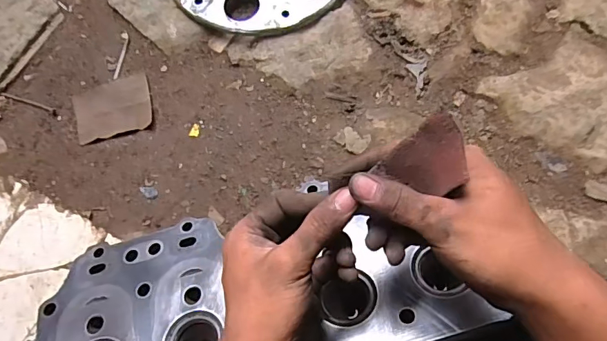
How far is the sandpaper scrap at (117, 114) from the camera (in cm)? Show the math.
Opposite edges: (74, 118), (151, 98)
Physical size ≈ 10.0 cm
Apparent size = sqrt((151 - 74)^2 + (118 - 98)^2) = 80 px
Focal length ≈ 450 px
Distance = focal length * physical size / apparent size = 450 * 10.0 / 80 = 56.2 cm
